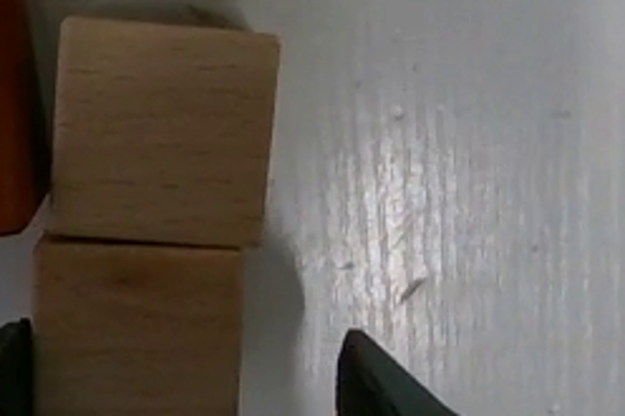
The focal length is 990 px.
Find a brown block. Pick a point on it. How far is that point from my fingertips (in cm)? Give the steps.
Where the fingertips would meet: at (181, 348), depth ~ 14.9 cm
Brown block: at (137, 323), depth ~ 13.9 cm
Forward = object depth - fingertip depth = 13.9 - 14.9 = -1.0 cm
Right of the fingertips ~ -0.6 cm
Down from the fingertips ~ -0.5 cm
Distance = sqrt(forward**2 + right**2 + down**2) = sqrt((-1.0)**2 + (-0.6)**2 + (-0.5)**2) = 1.3 cm
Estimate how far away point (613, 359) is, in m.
0.18
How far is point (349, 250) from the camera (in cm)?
16.9
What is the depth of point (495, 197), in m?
0.17
